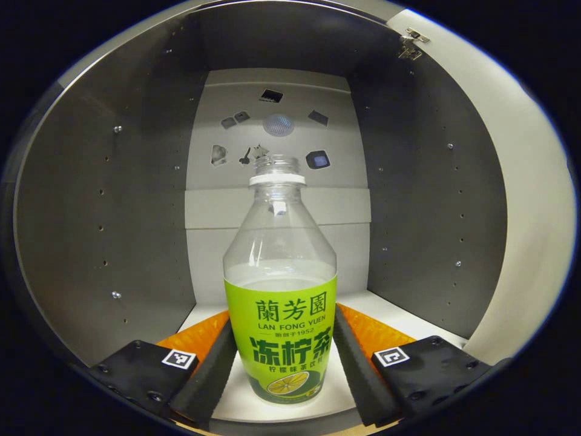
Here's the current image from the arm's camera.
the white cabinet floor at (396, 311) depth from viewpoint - 238mm
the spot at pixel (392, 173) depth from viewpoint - 275mm
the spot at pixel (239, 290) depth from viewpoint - 82mm
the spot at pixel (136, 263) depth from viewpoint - 148mm
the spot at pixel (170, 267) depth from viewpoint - 229mm
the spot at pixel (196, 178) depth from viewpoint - 303mm
